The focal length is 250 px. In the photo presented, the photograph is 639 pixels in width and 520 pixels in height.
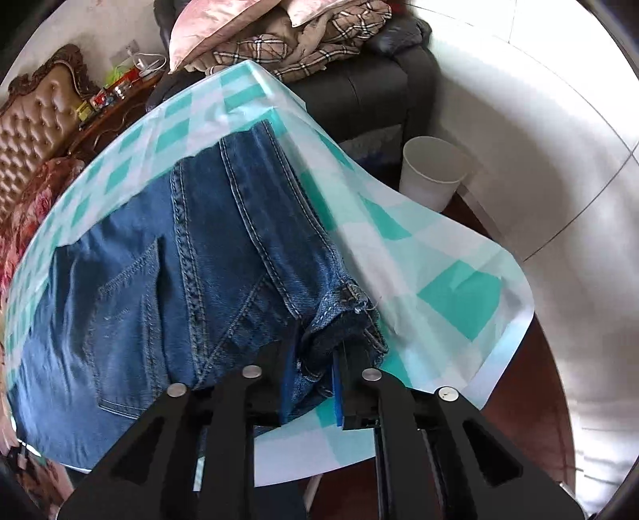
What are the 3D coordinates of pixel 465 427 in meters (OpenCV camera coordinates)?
(0.043, 0.049, 0.053)

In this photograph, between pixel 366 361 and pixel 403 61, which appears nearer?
pixel 366 361

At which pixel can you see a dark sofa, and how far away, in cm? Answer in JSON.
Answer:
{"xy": [372, 91], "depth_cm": 54.7}

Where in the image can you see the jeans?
(167, 257)

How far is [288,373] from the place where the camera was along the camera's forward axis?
8.3cm

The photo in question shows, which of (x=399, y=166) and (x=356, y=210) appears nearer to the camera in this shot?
(x=356, y=210)

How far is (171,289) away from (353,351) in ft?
0.385

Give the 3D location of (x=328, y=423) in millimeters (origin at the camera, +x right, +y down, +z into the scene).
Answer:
(4, 88, 117)

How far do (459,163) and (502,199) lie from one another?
0.631ft

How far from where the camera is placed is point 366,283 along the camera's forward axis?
141 mm

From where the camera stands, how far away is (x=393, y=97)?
578 mm

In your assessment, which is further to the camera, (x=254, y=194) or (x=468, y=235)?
(x=468, y=235)

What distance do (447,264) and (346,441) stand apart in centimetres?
14.9

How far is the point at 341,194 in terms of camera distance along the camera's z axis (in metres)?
0.173

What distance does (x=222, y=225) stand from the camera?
142 mm

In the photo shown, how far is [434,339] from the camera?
13.3 centimetres

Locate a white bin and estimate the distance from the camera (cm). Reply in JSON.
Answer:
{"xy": [433, 172], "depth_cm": 75.9}

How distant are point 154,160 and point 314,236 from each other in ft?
0.870

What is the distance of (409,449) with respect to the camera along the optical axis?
4.6cm

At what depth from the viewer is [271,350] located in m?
0.094

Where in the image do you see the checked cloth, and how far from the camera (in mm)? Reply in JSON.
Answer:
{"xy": [447, 280], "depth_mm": 169}
